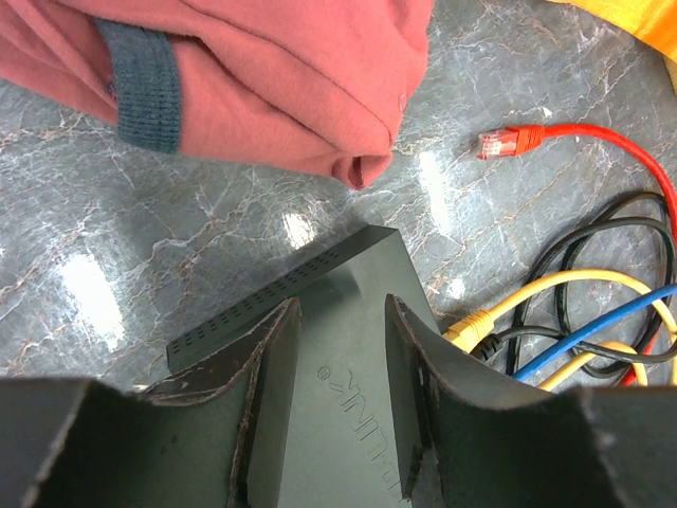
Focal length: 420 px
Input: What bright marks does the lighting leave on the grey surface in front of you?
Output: Shiny white reflections
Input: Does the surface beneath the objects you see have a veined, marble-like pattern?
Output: Yes, it is grey with thin veins running through it.
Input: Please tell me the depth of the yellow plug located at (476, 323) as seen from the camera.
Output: 20.6 cm.
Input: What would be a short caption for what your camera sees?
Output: Gripper over a black box and cables
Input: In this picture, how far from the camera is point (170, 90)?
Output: 11.6 cm.
